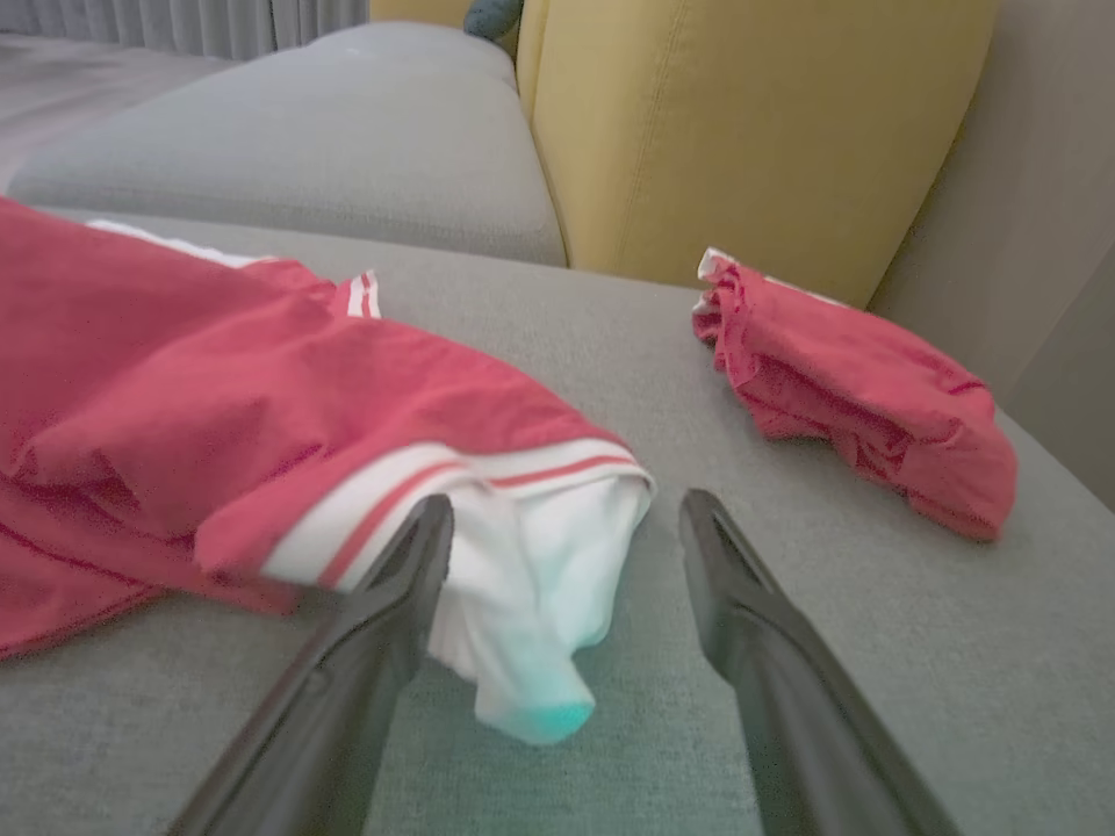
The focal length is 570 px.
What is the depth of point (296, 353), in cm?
16.7
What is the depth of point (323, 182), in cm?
56.5
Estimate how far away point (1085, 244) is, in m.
0.418
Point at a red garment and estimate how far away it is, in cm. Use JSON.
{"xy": [839, 379], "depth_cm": 23.5}
